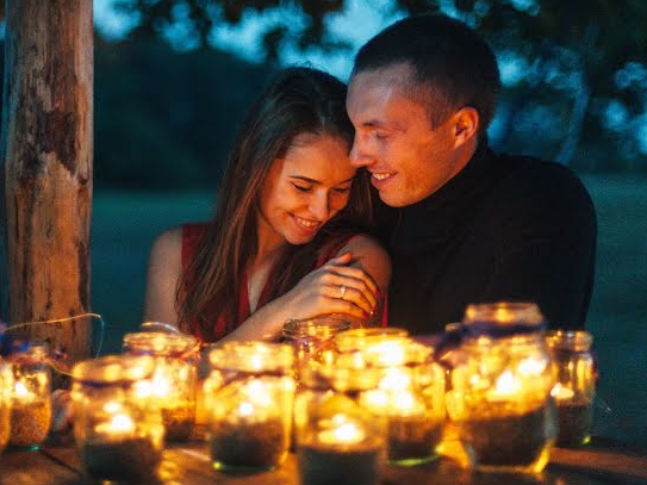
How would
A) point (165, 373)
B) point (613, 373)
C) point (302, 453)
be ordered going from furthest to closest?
point (613, 373), point (165, 373), point (302, 453)

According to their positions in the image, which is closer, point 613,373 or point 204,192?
point 613,373

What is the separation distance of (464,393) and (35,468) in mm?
836

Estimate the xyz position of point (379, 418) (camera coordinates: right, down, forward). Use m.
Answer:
(0.10, 0.30, 1.94)

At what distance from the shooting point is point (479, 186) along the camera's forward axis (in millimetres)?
3313

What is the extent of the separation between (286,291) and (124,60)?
41129mm

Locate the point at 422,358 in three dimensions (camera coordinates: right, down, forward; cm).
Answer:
(18, 21, 204)

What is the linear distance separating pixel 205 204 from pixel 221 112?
16496mm

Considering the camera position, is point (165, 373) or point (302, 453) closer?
point (302, 453)

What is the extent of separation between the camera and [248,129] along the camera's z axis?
3.35 m

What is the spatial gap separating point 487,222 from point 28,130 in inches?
51.2

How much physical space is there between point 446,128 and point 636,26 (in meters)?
3.26

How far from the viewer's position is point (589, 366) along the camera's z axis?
2364 millimetres

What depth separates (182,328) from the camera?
349 cm

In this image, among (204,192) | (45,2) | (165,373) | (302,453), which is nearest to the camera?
(302,453)

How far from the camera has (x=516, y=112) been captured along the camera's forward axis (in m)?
8.44

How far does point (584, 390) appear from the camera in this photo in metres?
2.34

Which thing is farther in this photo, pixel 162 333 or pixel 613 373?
pixel 613 373

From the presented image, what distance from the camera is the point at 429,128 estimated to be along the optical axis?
10.2 feet

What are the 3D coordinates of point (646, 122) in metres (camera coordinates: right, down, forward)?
(3.54, -1.32, 12.37)

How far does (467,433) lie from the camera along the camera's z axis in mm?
2055

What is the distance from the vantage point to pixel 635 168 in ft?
74.7

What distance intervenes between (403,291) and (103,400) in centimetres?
165
